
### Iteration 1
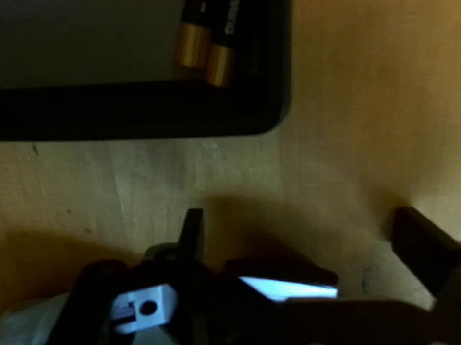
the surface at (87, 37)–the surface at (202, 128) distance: 9.1 cm
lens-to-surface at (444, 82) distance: 13.2 cm
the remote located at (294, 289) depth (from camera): 15.1 cm

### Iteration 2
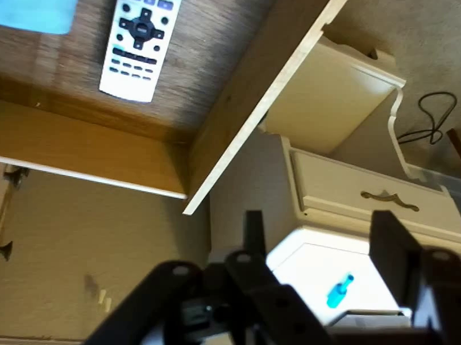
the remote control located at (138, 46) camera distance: 38.0 cm
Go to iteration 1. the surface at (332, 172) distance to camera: 15.4 cm
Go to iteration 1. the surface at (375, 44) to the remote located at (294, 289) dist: 10.4 cm
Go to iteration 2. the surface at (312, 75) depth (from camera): 102.1 cm
